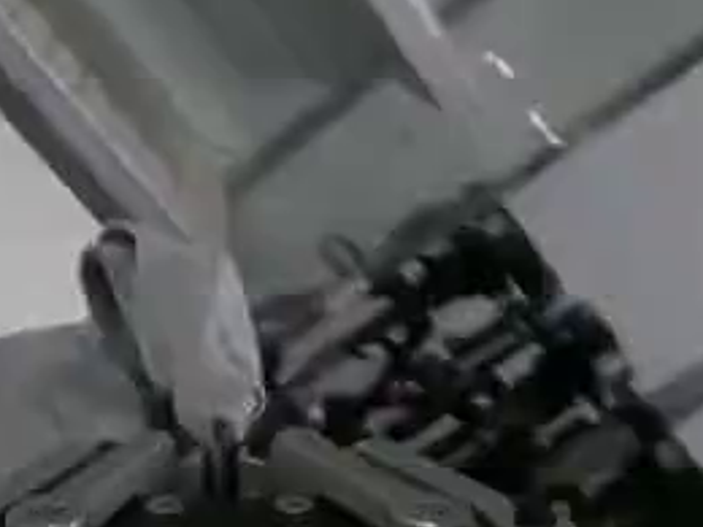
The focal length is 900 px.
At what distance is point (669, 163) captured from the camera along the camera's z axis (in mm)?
1830

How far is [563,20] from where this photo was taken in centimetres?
116.8

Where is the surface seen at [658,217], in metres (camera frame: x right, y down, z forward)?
(0.576, -0.094, 1.886)

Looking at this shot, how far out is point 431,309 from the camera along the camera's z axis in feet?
4.230

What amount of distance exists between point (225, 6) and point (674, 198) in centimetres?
100.8

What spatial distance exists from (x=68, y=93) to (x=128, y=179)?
0.119 m

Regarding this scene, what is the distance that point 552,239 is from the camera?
1.853m

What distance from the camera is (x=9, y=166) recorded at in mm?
544

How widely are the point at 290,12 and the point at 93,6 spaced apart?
11.60 inches

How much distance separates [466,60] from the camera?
1.242 m

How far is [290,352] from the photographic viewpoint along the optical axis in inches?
51.86

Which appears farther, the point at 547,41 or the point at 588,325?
the point at 588,325

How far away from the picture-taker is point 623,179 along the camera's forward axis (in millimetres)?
1825

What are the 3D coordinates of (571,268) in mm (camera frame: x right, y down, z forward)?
(419, 6, 1899)

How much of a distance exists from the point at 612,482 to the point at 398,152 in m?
0.748

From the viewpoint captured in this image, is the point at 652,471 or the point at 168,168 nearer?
the point at 168,168

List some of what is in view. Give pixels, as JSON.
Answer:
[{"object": "grey cloth", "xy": [171, 317]}]

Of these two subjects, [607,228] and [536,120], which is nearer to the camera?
[536,120]
